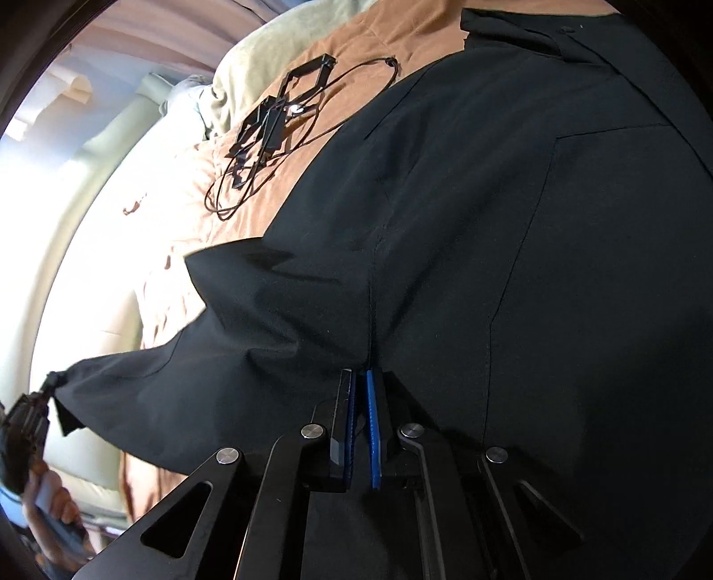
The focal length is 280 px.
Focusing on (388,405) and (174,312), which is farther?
(174,312)

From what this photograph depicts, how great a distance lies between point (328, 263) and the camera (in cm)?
14.8

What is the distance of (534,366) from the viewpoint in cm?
7.6

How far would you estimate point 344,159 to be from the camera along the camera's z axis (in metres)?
0.163

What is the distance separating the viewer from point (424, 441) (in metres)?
0.069

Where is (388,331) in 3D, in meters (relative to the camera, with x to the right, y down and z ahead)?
(0.012, 0.011, 0.119)

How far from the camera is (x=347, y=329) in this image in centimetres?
12.8

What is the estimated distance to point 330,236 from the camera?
0.156m

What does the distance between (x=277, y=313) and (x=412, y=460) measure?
0.341 ft

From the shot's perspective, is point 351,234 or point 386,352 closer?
point 386,352

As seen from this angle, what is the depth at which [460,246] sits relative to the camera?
0.105 m

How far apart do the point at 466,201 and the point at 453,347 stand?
0.197ft

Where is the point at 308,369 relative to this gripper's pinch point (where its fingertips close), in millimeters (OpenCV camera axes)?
(-27, -5, 2)

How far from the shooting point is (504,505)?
0.045 metres

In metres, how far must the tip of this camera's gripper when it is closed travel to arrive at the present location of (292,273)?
0.073

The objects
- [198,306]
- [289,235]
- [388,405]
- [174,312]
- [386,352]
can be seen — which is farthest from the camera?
[174,312]

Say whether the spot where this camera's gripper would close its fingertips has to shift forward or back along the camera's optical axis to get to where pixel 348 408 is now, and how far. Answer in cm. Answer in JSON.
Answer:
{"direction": "back", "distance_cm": 3.9}

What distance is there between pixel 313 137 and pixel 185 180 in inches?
12.79

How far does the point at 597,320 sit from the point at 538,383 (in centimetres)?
2.9

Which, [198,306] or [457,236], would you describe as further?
[198,306]

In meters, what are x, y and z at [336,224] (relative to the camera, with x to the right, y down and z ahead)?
(-0.014, -0.048, 0.155)

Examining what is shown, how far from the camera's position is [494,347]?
0.288 feet

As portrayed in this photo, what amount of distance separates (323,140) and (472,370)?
244mm

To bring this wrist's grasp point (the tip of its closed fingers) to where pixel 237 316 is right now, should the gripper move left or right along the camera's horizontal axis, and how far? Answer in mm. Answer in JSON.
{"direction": "left", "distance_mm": 77}

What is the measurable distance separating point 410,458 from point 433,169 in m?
0.126

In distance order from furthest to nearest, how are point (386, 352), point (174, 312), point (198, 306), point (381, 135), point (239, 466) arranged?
point (174, 312) → point (198, 306) → point (381, 135) → point (386, 352) → point (239, 466)

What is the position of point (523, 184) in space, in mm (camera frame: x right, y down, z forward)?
(68, -50, 92)
